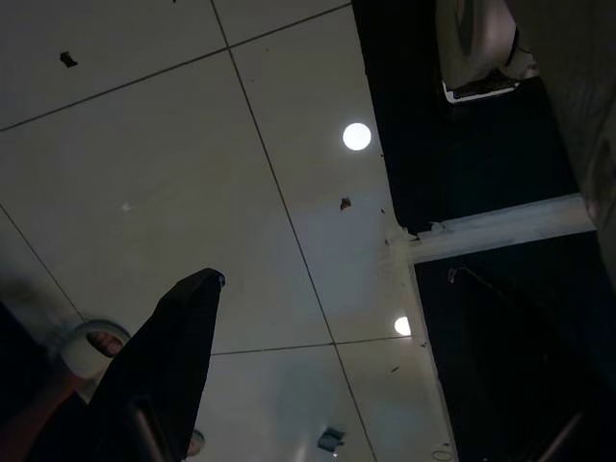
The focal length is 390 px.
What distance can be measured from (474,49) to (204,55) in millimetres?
386

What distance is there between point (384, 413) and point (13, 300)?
0.89m

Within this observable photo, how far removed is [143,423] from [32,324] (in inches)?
43.27

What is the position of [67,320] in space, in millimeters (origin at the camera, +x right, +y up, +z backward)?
(-570, -212, -905)

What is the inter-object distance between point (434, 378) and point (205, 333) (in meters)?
0.77

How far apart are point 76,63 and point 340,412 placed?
83.9 centimetres

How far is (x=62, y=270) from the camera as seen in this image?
33.15 inches

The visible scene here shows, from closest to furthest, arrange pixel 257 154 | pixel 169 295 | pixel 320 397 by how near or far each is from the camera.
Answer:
1. pixel 169 295
2. pixel 257 154
3. pixel 320 397

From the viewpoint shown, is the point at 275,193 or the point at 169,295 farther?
the point at 275,193

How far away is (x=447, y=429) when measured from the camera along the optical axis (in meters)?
0.81

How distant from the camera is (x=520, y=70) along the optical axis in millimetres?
404

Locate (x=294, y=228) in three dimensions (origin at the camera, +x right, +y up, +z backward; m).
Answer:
(-0.032, 0.003, -0.683)

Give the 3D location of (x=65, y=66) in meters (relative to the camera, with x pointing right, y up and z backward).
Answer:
(-0.403, 0.267, -0.634)

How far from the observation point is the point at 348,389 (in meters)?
0.82

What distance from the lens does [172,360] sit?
74 mm

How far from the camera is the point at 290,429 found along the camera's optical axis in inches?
35.93

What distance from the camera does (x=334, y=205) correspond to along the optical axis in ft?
2.12

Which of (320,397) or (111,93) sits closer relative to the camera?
(111,93)

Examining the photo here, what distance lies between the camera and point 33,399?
884mm

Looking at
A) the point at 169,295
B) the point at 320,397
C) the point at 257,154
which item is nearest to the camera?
the point at 169,295

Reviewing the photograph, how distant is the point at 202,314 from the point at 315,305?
666 mm

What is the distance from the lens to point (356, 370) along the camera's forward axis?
80.1 cm

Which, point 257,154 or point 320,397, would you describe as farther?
point 320,397
